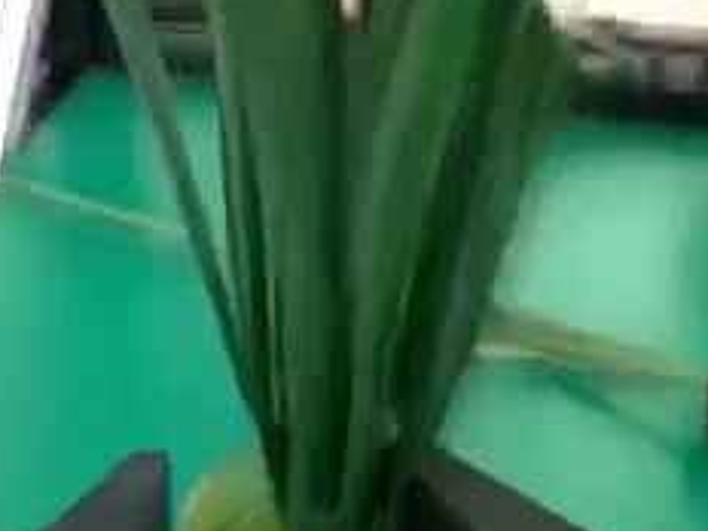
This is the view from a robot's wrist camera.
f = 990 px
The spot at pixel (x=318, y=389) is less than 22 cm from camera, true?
yep

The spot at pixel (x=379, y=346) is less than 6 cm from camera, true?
nope

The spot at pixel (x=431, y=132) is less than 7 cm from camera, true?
nope

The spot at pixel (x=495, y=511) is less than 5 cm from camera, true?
nope

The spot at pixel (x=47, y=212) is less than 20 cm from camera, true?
nope

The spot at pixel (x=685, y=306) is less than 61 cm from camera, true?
yep

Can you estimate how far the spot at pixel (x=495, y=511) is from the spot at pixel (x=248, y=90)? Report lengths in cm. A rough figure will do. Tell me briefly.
I get 4 cm.

